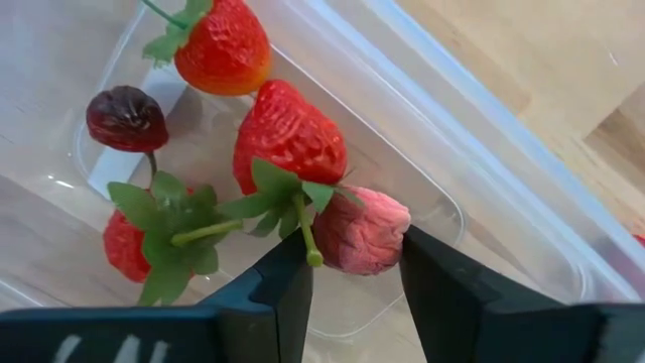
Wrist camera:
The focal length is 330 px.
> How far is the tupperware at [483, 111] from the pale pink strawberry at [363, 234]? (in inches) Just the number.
2.2
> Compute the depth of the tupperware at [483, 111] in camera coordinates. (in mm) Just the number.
104
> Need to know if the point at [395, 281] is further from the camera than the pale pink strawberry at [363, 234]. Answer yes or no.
Yes
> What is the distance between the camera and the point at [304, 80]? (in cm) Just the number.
10.3
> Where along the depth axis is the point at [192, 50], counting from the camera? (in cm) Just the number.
8.0
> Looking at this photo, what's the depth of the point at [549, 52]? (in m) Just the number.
0.098
